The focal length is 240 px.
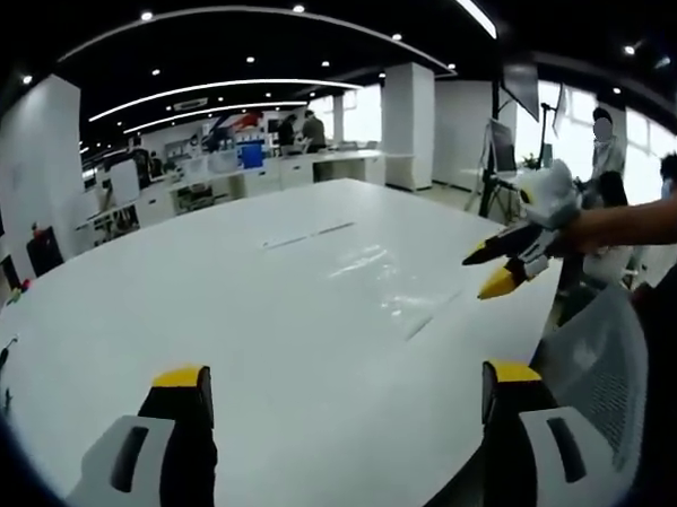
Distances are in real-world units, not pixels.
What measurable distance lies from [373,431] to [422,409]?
6.2cm

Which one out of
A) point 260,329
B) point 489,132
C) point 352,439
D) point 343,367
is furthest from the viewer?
point 489,132

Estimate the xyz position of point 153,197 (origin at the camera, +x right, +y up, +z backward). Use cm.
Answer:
(-168.3, 52.1, -165.6)

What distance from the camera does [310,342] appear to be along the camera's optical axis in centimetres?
31.7

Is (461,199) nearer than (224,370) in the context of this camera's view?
No

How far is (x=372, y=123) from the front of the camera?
4848 mm

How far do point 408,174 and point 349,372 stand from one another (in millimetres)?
4238

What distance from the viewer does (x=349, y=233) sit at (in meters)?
0.65

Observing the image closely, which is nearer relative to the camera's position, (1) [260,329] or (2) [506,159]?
(1) [260,329]

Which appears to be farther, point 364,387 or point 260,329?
point 260,329

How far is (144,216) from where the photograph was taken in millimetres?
1637

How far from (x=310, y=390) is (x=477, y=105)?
16.552ft

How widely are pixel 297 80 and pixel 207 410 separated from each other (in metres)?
5.92

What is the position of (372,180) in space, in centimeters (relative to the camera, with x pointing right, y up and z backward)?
(47.9, 104.8, -329.5)

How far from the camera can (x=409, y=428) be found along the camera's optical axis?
196 millimetres

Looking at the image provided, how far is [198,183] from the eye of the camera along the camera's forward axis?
1.91 m

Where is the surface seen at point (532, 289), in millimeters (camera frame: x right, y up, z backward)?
(417, -75, -387)

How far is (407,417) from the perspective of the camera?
0.21m

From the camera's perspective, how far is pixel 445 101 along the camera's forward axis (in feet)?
12.45

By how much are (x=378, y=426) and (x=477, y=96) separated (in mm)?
5098

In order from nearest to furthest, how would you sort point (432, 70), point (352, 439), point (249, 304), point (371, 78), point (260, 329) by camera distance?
point (352, 439)
point (260, 329)
point (249, 304)
point (432, 70)
point (371, 78)

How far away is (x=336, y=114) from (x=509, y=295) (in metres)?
6.43

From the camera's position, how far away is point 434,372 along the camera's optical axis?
0.26 meters
